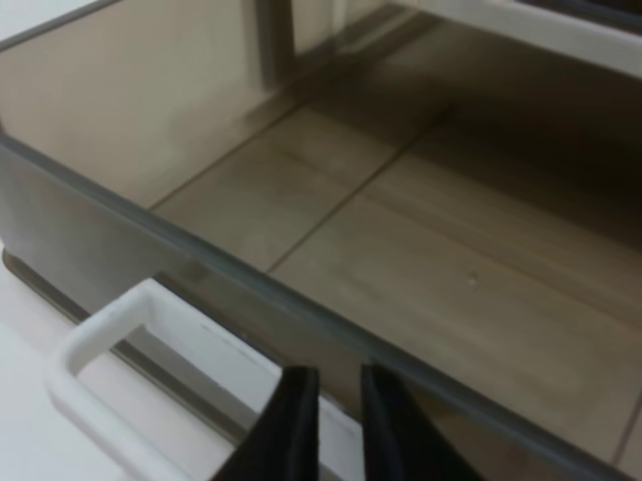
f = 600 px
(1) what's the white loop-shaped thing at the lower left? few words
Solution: a drawer handle
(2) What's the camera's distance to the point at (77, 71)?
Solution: 225 mm
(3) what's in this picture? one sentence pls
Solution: A close, slightly blurry view of an open, empty drawer with a beige interior and a white handle on its front, with dark gripper fingertips at the bottom edge.
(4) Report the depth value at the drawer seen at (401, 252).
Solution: 249 mm
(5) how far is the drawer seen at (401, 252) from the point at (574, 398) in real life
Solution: 84 mm
